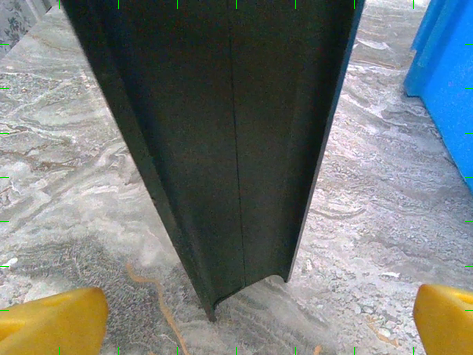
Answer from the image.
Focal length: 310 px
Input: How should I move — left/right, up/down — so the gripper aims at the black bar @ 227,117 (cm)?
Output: 0.7 cm to the left / 5.8 cm up
